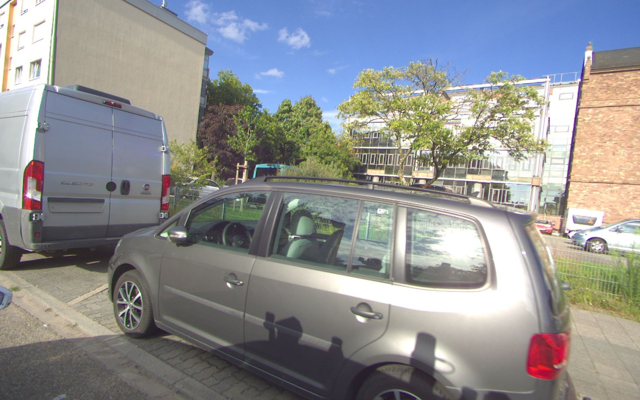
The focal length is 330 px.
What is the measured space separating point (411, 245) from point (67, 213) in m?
4.71

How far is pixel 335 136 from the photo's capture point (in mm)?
9501

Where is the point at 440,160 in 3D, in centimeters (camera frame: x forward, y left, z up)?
(805, -291, 115)

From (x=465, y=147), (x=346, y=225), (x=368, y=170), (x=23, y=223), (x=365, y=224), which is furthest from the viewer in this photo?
(x=368, y=170)

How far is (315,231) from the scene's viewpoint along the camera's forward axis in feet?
8.69

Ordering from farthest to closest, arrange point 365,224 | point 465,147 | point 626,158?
1. point 626,158
2. point 465,147
3. point 365,224

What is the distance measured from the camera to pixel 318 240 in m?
2.65

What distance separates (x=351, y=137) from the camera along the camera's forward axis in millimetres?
9368

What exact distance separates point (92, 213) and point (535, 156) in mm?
8263

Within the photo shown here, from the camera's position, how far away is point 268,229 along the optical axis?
7.35 feet

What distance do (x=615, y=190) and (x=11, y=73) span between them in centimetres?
5727

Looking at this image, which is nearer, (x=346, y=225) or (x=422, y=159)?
(x=346, y=225)

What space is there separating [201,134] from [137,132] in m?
29.7

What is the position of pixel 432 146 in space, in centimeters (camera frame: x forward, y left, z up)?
(659, -222, 120)

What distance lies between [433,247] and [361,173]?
48.1 m

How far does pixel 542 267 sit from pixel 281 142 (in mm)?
40951

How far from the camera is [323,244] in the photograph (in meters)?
3.34

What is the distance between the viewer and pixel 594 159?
114 feet

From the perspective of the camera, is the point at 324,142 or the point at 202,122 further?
the point at 324,142

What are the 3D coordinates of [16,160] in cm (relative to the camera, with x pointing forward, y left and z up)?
(431, 399, 61)

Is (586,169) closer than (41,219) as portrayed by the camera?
No

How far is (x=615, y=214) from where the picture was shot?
3354 centimetres

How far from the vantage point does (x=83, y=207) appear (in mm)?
4696
